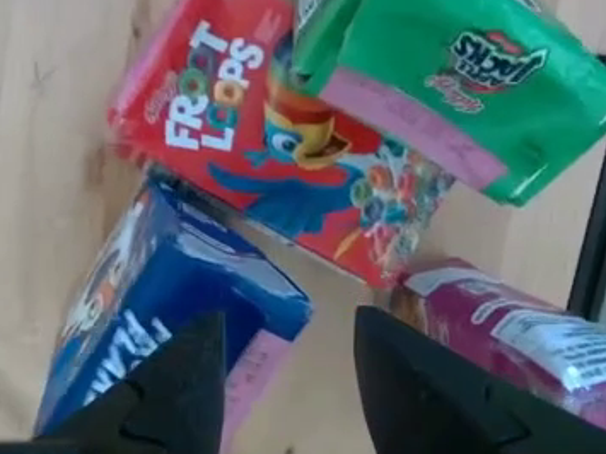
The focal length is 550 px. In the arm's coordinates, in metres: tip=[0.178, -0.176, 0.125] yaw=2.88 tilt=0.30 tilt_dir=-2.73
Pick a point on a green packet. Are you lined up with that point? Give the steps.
Green packet: at (432, 50)
Spot straight below the gripper: (188, 225)
Gap right in the image ≈ 0.040 m
Gap up in the image ≈ 0.056 m
Image right, in the arm's axes = (cos(yaw), sin(yaw)) = (cos(2.88), sin(2.88)) = (-0.966, 0.259)
Image up, in the arm's axes = (-sin(yaw), cos(yaw)) = (-0.259, -0.966)
Move = gap right * image right + gap up * image up = 0.040 * (-0.966, 0.259) + 0.056 * (-0.259, -0.966) = (-0.053, -0.044) m
Target = tip + move = (0.178, -0.176) + (-0.053, -0.044) = (0.125, -0.220) m
Distance to move = sqrt((-0.053)^2 + (-0.044)^2) = 0.069 m
Lined up (within 0.02 m)? 0.069 >= 0.02, so no
